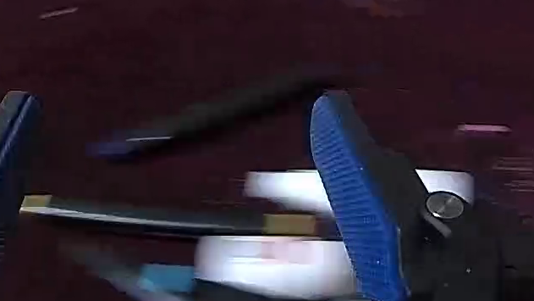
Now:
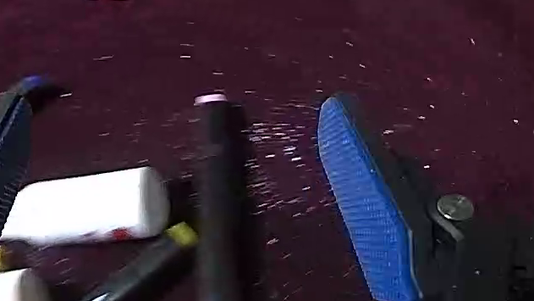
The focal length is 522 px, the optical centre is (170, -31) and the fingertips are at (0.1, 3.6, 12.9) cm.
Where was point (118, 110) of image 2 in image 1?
[391, 117]
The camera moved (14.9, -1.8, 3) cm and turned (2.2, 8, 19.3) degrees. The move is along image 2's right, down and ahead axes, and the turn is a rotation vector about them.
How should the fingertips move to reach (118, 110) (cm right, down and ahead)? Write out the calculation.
Same point in image 1: (391, 117)
Lens distortion: too large to triangulate
Depth ~ 27.2 cm
Right of the camera ~ -2.8 cm
Down from the camera ~ 7.6 cm
From the fingertips = (right, down, depth) - fingertips = (-2.8, 7.6, 27.2) - (0.1, 3.6, 12.9) = (-2.9, 4.0, 14.3) cm
Would closing now pinch that exact spot? no
